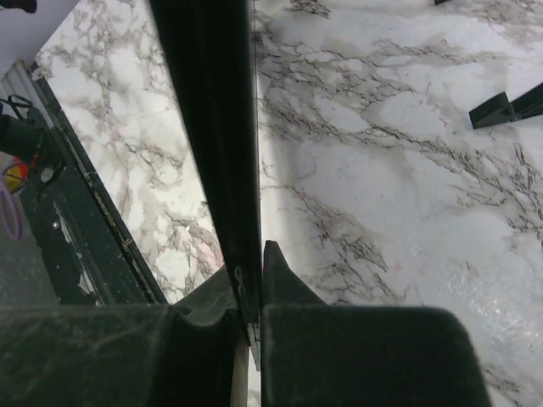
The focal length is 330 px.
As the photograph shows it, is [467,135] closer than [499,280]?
No

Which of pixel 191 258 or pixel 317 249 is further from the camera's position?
pixel 191 258

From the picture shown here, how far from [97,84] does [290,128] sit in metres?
0.40

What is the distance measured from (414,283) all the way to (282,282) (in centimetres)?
23.1

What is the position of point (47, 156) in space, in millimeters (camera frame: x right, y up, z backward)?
(-395, 85, -573)

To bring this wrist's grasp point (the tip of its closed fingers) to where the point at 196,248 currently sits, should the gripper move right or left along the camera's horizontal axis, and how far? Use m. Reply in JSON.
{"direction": "left", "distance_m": 0.085}

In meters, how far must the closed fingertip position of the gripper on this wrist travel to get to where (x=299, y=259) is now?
0.19

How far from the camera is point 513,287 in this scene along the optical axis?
0.26m

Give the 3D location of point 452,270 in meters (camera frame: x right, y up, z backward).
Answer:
(0.150, -0.055, -0.276)

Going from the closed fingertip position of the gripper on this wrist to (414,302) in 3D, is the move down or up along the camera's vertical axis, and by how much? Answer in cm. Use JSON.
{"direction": "down", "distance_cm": 6.3}

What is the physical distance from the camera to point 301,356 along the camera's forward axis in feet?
0.10

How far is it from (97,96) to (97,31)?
156mm

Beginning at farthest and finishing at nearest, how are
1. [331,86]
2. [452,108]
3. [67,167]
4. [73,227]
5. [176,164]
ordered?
1. [67,167]
2. [73,227]
3. [176,164]
4. [331,86]
5. [452,108]

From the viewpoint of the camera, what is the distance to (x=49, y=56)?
0.68m

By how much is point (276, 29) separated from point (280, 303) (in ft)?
1.43

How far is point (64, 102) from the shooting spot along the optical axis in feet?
2.00

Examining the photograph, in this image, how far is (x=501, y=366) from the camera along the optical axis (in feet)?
0.81

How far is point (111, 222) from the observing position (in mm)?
472

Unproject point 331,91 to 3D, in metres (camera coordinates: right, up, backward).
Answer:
(0.064, 0.127, -0.372)

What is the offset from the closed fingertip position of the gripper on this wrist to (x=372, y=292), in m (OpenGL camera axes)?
(0.095, -0.058, -0.150)

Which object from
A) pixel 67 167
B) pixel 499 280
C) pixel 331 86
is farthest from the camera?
pixel 67 167

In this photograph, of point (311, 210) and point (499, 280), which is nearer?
point (499, 280)

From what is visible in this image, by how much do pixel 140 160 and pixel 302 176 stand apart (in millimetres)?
254

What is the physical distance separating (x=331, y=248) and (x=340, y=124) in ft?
0.44

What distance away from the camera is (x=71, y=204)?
1.694 ft

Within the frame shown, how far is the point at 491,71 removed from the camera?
0.30m

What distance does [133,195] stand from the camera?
0.46 meters
